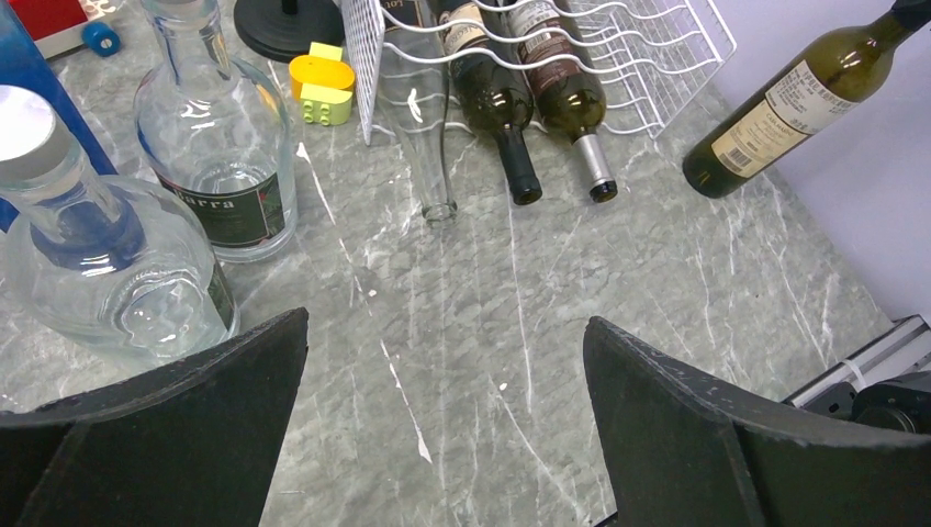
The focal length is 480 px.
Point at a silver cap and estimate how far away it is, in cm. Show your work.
Position in the image: (36, 139)
Edge pixels: (37, 94), (37, 176)
Apparent span = 176 - 94 = 82 px
Physical span ~ 2.9 cm
Distance = focal length * physical span / apparent span = 480 * 2.9 / 82 = 17.0 cm
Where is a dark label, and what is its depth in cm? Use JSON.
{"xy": [240, 216], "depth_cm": 33.6}
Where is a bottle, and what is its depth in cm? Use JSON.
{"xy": [211, 114], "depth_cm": 28.4}
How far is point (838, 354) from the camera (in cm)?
54.2
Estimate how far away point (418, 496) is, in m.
0.366
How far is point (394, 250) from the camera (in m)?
0.448
